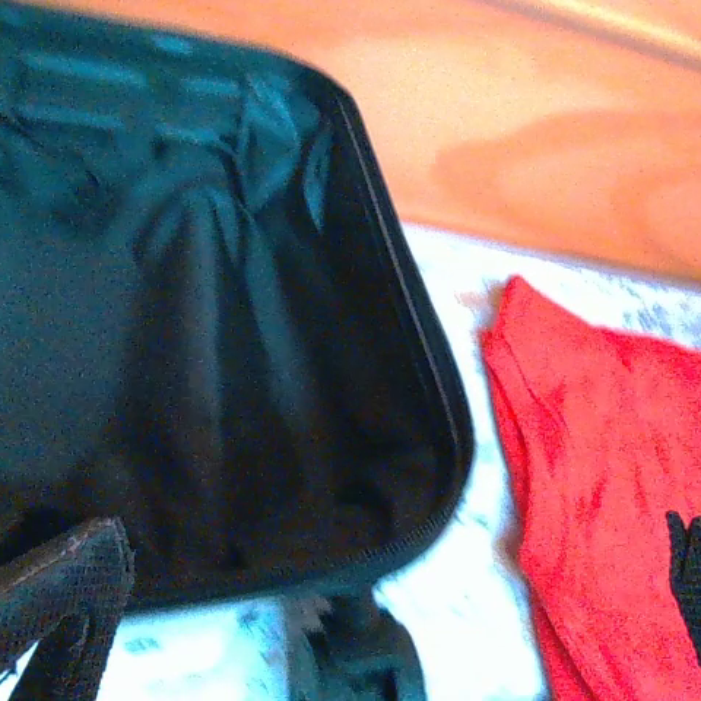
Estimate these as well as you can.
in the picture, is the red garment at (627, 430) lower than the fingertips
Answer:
No.
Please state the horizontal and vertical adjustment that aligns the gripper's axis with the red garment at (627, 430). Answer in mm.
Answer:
The gripper should go 154 millimetres right and 144 millimetres down.
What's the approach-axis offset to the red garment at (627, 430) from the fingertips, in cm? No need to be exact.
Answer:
The red garment at (627, 430) is 24 centimetres ahead.
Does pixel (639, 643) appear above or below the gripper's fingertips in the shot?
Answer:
Pixel (639, 643) appears below the gripper's fingertips in the shot.
